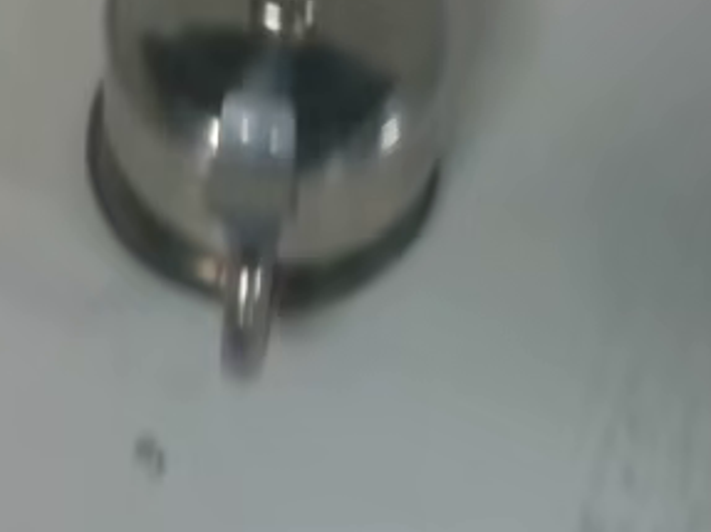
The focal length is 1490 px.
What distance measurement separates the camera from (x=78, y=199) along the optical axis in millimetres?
406

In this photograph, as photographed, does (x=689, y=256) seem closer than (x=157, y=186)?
No

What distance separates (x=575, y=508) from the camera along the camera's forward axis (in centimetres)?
39.4

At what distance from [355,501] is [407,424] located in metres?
0.025

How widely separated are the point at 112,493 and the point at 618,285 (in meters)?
0.148

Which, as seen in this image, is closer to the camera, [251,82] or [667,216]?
[251,82]

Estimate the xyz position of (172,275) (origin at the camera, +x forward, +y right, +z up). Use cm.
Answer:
(39.9, -4.9, -0.3)

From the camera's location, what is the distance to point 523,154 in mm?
420

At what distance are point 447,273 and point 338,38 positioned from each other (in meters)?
0.100

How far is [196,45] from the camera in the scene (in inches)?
12.51

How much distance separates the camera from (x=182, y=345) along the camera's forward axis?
397 millimetres

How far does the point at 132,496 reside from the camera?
38.5cm

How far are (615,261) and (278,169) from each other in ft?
0.414

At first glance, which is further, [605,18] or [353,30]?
[605,18]

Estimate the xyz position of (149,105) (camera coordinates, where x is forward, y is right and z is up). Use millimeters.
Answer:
(320, -43, 34)

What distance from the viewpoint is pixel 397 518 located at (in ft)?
1.277

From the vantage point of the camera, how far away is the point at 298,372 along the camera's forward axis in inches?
15.65

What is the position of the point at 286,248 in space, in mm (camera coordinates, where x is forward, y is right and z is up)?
(364, -17, 4)

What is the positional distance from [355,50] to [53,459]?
0.137 metres

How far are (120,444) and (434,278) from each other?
9.6 cm

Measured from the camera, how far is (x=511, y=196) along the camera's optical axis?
1.368 ft
